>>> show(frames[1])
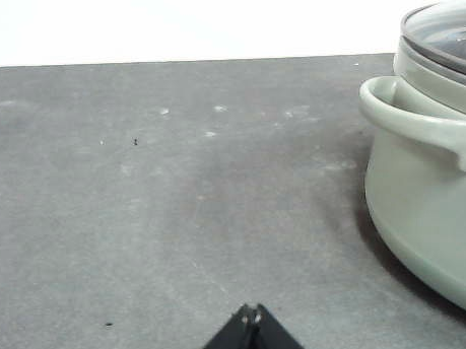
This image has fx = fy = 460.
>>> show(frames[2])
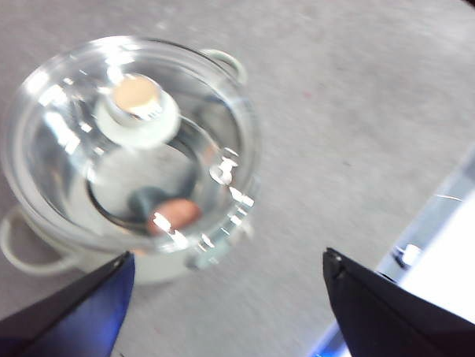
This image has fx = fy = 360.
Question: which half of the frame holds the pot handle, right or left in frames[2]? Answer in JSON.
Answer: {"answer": "left"}

